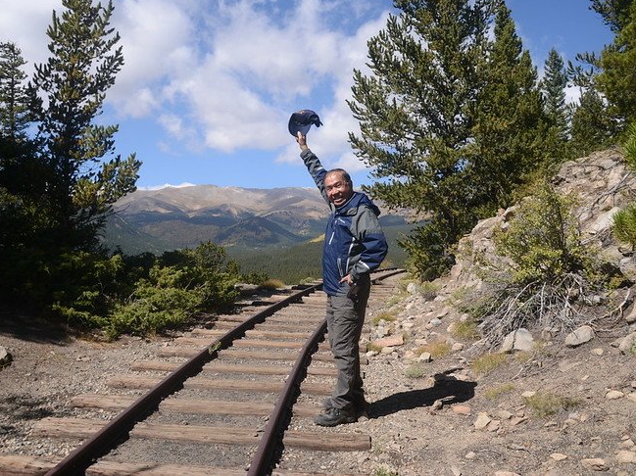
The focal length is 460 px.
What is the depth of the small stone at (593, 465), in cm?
333.1
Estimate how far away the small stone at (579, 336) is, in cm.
525.4
